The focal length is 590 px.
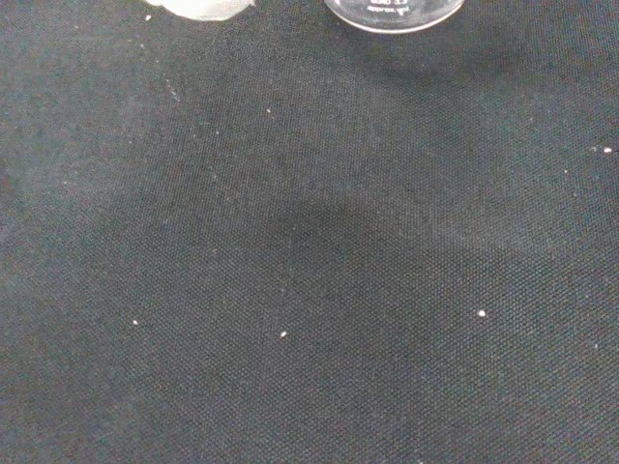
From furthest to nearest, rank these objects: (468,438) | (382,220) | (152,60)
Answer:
(152,60)
(382,220)
(468,438)

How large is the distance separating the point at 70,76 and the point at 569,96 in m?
0.14

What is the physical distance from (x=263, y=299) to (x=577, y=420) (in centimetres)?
7.4

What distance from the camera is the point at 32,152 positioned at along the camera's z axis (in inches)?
6.43

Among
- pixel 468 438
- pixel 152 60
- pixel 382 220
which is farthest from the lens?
pixel 152 60

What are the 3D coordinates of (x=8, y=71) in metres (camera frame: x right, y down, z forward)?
(-0.089, -0.048, 0.176)

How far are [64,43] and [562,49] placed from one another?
0.14m

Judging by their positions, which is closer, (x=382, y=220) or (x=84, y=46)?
(x=382, y=220)

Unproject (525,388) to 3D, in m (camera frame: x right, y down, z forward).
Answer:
(0.046, 0.034, 0.130)

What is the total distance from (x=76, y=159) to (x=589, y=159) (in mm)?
134

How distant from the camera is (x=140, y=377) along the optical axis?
13.6 centimetres

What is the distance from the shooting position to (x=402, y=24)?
0.17m

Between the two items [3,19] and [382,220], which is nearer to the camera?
[382,220]

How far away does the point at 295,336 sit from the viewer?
0.451ft

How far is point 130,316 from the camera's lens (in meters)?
0.14

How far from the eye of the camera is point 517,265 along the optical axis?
0.462ft

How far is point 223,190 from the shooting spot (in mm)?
155

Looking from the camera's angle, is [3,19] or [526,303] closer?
[526,303]

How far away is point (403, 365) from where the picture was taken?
13.3cm

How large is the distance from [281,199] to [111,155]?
0.05 m

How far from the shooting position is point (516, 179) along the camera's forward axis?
15.0cm

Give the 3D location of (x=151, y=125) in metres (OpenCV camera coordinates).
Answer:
(-0.045, -0.030, 0.165)

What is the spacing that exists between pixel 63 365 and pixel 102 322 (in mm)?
13
